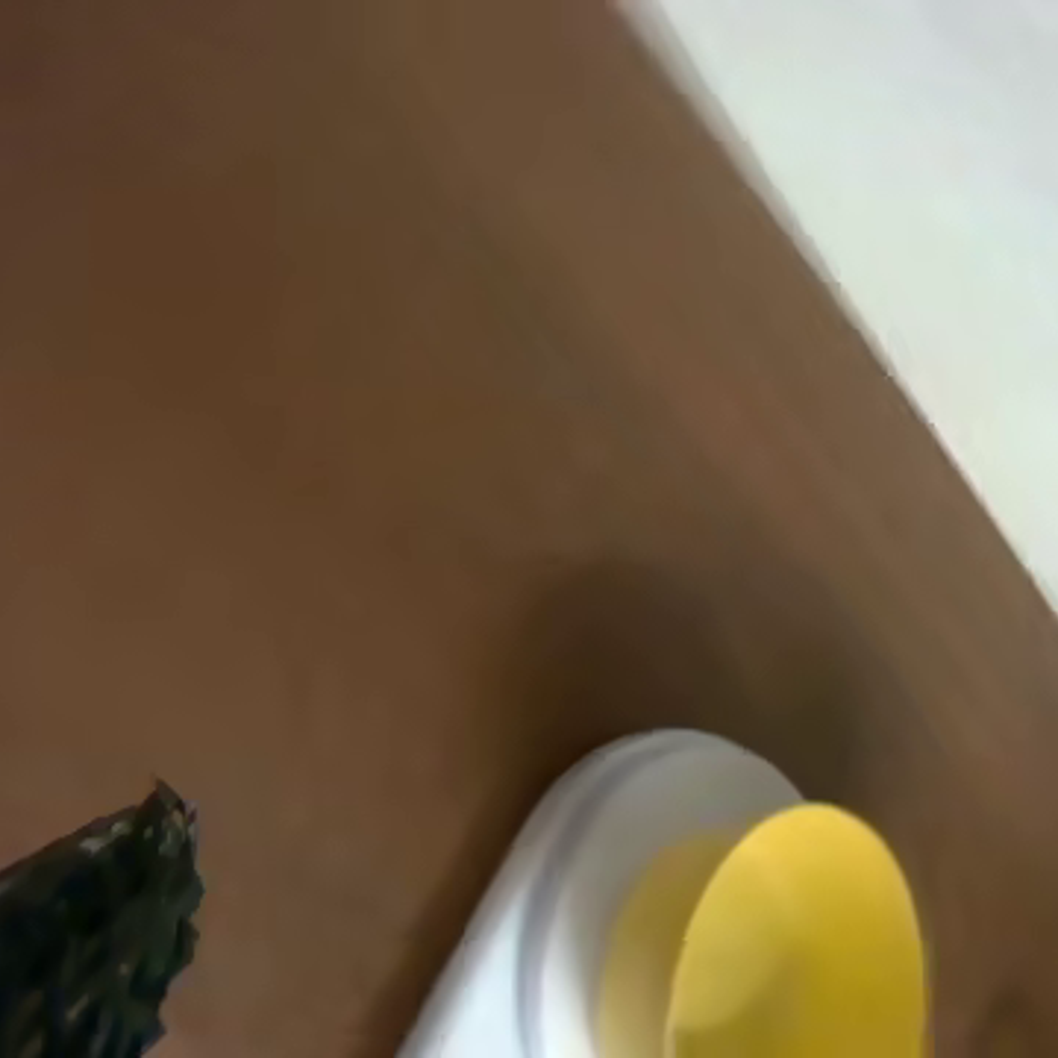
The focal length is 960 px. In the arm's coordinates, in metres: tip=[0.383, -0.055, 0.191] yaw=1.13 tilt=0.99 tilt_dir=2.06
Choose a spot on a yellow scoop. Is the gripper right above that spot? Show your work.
Yellow scoop: pixel (765, 965)
Going straight down, the gripper lands at: (109, 825)
Error right in the picture ≈ 0.205 m
Error up in the picture ≈ -0.047 m
Picture right, in the arm's axes = (cos(yaw), sin(yaw)) = (cos(1.13), sin(1.13)) = (0.427, 0.904)
Picture up, in the arm's axes = (-sin(yaw), cos(yaw)) = (-0.904, 0.427)
Move = error right × picture right + error up × picture up = 0.205 × (0.427, 0.904) + (-0.047) × (-0.904, 0.427) = (0.130, 0.165) m
Goal = tip + move = (0.383, -0.055) + (0.130, 0.165) = (0.513, 0.110) m
Length of the move = √(0.130² + 0.165²) = 0.210 m
Lined up (within 0.02 m)? 0.210 ≥ 0.02, so no
